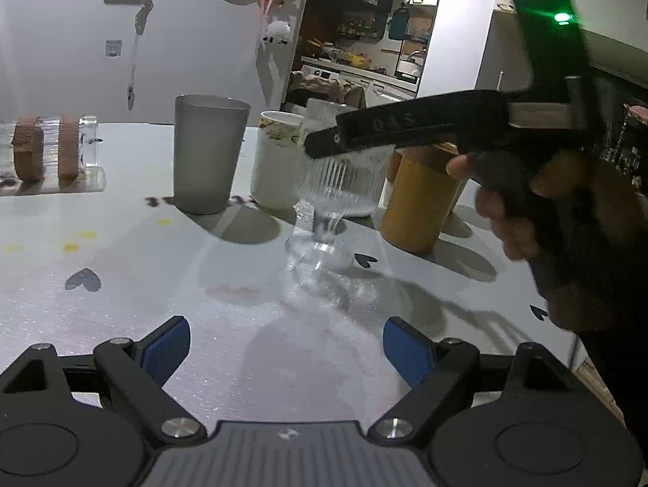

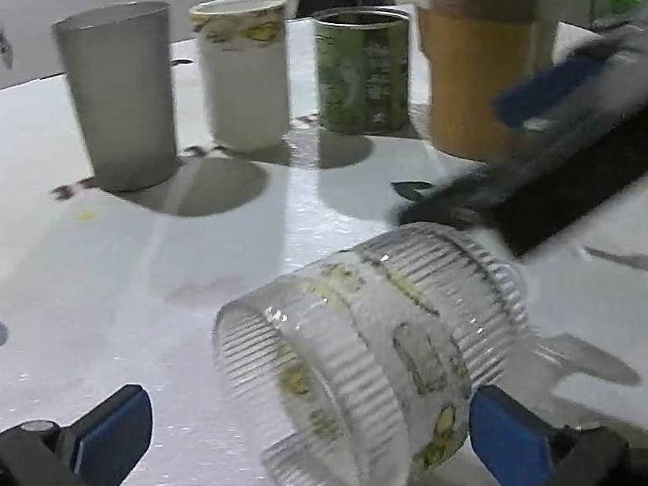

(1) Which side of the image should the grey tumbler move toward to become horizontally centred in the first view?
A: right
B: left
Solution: A
